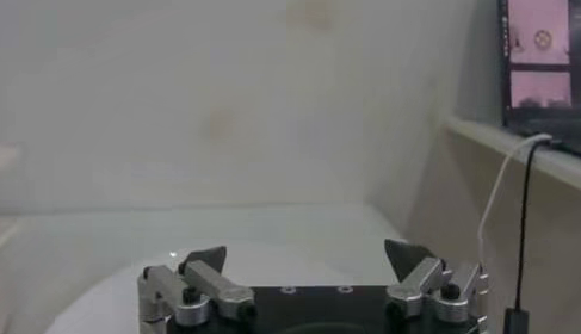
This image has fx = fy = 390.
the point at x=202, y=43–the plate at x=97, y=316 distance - 389 mm.
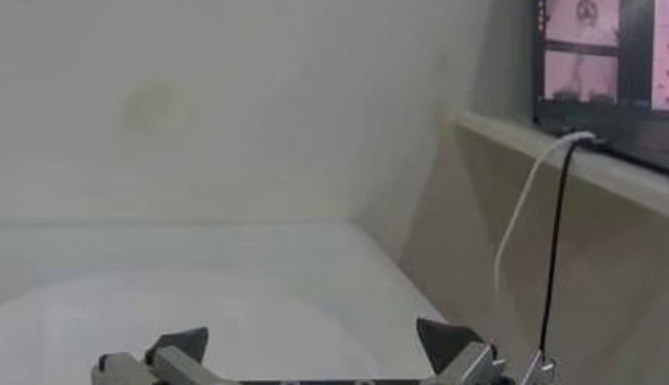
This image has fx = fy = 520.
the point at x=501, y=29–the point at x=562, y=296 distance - 440 mm.
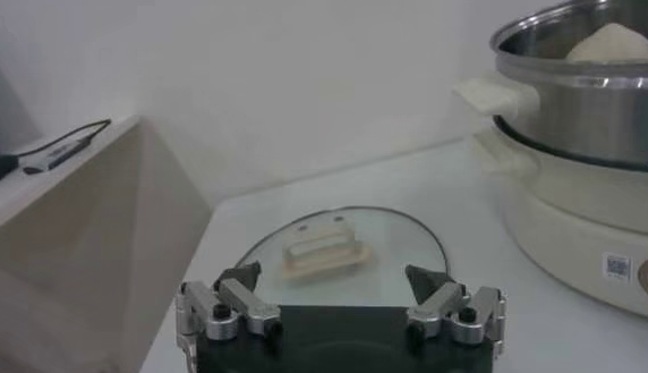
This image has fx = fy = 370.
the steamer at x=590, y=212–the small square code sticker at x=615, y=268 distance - 52 mm.
